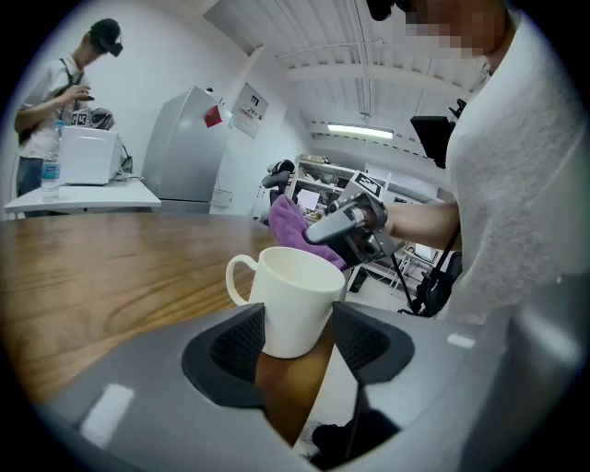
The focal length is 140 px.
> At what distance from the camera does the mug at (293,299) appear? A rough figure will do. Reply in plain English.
Depth: 11 centimeters.
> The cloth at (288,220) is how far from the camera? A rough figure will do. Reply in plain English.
Its depth is about 19 centimeters.
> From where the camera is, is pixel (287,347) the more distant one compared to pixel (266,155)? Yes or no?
No
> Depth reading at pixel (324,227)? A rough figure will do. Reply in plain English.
I'd estimate 19 centimeters.
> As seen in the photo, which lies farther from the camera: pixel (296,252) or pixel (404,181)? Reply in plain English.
That's pixel (404,181).
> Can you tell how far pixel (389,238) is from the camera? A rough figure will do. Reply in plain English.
Depth: 21 centimeters.
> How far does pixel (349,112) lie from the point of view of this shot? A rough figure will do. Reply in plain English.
Close to 225 centimeters.
